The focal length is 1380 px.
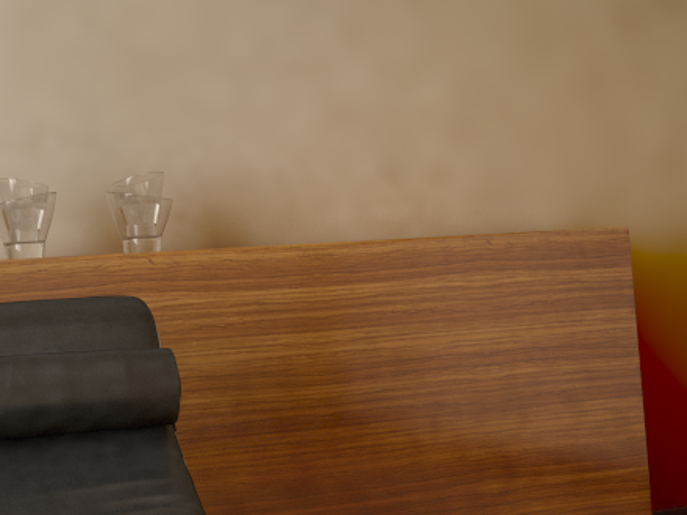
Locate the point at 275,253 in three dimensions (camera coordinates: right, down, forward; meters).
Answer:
(-0.16, -0.01, 3.18)

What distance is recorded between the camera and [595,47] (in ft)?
13.1

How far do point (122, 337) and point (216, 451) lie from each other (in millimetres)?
726

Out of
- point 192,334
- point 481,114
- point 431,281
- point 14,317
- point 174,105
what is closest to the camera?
point 14,317

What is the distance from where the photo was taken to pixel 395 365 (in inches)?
129

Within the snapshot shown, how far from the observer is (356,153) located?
3733 mm

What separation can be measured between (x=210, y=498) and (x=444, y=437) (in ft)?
1.91

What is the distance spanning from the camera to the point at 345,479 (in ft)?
10.5

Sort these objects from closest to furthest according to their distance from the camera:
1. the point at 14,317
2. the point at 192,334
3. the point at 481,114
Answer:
the point at 14,317 < the point at 192,334 < the point at 481,114

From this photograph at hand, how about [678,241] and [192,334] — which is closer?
[192,334]

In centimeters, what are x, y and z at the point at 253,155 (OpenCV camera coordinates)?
(-24, -27, 363)

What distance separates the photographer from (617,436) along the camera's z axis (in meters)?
3.45

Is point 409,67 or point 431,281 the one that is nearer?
point 431,281

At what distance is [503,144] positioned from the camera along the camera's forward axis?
12.7ft

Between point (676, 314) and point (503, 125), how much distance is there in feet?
2.53

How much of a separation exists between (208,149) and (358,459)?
924mm

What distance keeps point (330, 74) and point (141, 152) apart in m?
0.56

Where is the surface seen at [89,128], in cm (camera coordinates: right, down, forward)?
(-64, -33, 349)

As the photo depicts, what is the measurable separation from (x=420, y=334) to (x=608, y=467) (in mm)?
602

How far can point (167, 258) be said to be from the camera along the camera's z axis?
10.2 feet

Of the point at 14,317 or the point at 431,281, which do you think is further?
the point at 431,281

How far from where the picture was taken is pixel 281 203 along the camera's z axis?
12.0ft

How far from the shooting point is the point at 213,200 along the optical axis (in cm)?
359
